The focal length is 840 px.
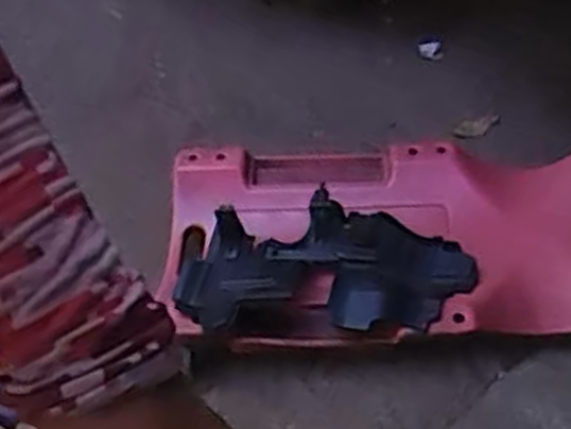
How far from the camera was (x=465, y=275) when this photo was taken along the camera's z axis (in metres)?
1.344

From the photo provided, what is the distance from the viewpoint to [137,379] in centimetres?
29.7

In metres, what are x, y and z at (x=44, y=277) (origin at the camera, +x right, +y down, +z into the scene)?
(-0.083, 0.022, 0.292)

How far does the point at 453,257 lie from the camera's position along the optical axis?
138.1cm

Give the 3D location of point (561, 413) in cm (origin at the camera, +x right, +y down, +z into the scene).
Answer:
(42.0, 30.2, 123.7)

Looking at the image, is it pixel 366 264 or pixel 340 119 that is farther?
pixel 340 119

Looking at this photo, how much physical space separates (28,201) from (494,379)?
112.2 centimetres

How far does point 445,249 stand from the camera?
4.592 ft

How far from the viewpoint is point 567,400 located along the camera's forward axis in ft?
4.093

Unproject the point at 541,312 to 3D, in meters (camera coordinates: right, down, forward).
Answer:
(0.413, 0.158, 1.325)

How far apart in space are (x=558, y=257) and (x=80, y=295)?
3.904 feet

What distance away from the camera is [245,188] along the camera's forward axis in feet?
5.147

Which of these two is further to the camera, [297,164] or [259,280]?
[297,164]

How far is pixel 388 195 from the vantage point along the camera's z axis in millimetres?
1523

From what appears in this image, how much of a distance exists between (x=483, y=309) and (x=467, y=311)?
0.311 feet

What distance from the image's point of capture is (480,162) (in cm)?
151.5

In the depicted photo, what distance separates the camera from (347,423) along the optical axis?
4.227ft

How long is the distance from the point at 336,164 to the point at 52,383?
50.70 inches

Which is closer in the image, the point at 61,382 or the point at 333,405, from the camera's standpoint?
the point at 61,382

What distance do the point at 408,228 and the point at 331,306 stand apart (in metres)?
0.240

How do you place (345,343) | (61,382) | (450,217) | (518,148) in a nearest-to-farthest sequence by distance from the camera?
(61,382) → (345,343) → (450,217) → (518,148)

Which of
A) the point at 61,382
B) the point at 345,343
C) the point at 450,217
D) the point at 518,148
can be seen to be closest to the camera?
the point at 61,382

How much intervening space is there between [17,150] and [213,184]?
1292mm
